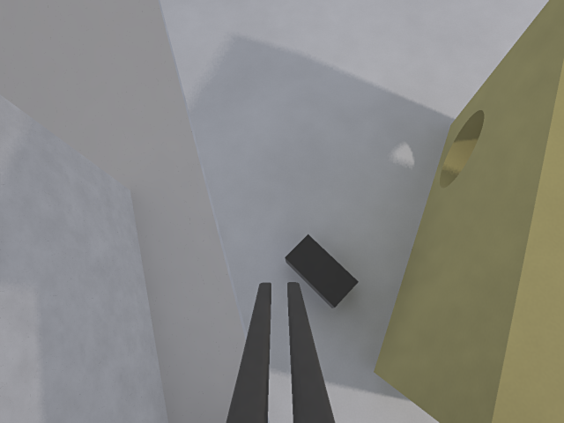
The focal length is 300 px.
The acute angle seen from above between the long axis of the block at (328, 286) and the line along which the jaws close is 46 deg.
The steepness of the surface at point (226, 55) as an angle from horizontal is 0 deg.
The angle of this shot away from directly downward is 19 deg.
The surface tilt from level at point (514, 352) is 0 deg.
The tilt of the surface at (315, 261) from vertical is 90 deg.
